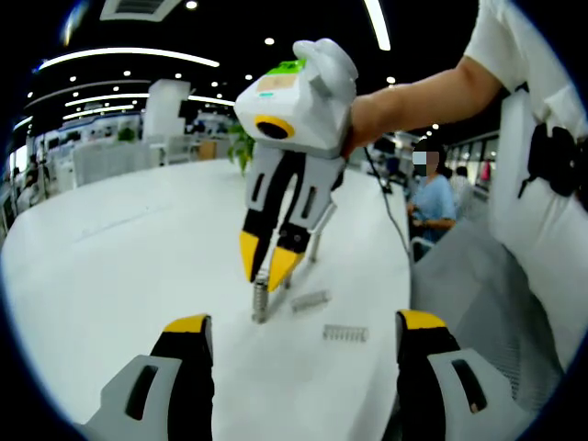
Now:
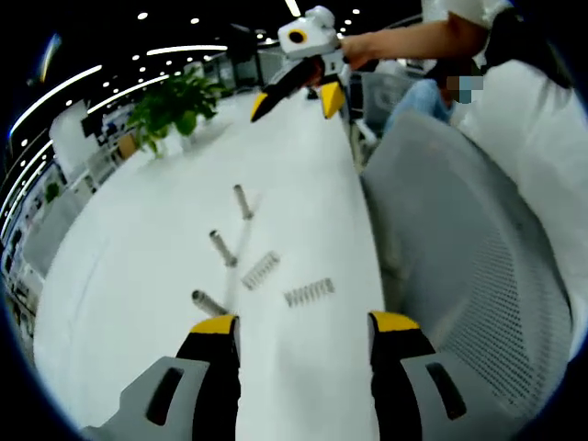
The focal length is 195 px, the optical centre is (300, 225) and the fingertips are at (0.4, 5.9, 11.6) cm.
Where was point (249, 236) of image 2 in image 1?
[309, 274]
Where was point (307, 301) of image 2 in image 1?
[340, 340]
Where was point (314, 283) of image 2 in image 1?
[353, 327]
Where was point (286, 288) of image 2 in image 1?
[327, 323]
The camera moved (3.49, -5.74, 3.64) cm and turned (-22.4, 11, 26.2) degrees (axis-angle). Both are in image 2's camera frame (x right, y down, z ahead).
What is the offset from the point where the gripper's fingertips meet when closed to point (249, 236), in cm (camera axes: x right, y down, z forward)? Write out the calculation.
In image 1: (309, 274)
Lens distortion: small
With the camera's turn undone = (309, 274) rotated by (22.4, -11, -26.2) degrees = (276, 199)
Parallax in y = 199 - 236 = -37 px
Pixels from centre = 199 - 225 = -26 px
Depth = (focal length * move down - pixels from centre * move ahead) / parallax = (195 * (-5.74) - (-26) * 3.64) / (-37) = (-1119.3 - (-94.64)) / (-37) = -1024.66 / (-37) = 27.7 cm
Right of the camera: about -7.4 cm
Down from the camera: about 1.7 cm
Offset = (right, down, depth) - fingertips = (-7.4, 1.7, 27.7) - (0.4, 5.9, 11.6) = (-7.8, -4.2, 16.1) cm
If I closed now, would that point be between the fingertips? no
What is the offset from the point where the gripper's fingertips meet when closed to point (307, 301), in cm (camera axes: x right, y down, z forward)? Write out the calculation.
In image 1: (340, 340)
Lens distortion: too large to triangulate
Estimated depth: about 19.8 cm
Right of the camera: about 0.7 cm
Down from the camera: about 8.1 cm
Offset = (right, down, depth) - fingertips = (0.7, 8.1, 19.8) - (0.4, 5.9, 11.6) = (0.3, 2.2, 8.2) cm
If I closed now, would that point be between the fingertips? no
